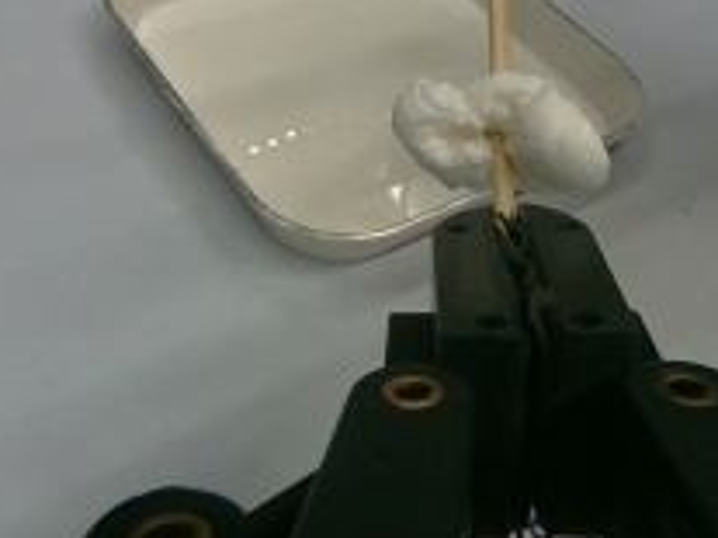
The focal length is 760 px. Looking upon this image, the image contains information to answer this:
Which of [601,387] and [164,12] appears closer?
[601,387]

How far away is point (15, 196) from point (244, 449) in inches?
4.04

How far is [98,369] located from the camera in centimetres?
19.1

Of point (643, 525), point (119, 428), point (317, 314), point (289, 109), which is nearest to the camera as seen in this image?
point (643, 525)

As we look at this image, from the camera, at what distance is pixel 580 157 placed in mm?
87

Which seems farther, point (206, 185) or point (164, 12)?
point (164, 12)

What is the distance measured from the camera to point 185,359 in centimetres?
19.5

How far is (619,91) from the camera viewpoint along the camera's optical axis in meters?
0.27

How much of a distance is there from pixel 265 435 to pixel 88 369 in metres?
0.05

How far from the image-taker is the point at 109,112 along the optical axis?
0.25 meters

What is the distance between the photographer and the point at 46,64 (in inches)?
10.20

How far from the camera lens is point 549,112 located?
0.09 m

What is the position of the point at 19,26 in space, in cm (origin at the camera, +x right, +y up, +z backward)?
(-11.7, 8.4, -27.0)

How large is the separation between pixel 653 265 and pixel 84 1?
222 millimetres

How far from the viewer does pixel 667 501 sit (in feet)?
0.20

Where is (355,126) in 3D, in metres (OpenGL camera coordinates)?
(0.000, 0.048, -0.254)

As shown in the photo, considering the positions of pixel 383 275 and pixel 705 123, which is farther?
pixel 705 123

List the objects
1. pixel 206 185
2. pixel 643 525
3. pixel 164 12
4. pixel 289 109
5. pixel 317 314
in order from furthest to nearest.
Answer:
pixel 164 12 > pixel 289 109 > pixel 206 185 > pixel 317 314 > pixel 643 525

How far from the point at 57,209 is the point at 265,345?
74mm

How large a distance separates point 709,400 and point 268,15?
25.2 centimetres

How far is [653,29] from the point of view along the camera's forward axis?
12.51 inches

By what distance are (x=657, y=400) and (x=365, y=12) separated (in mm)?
257

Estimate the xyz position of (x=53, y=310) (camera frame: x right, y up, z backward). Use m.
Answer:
(-0.077, -0.010, -0.200)
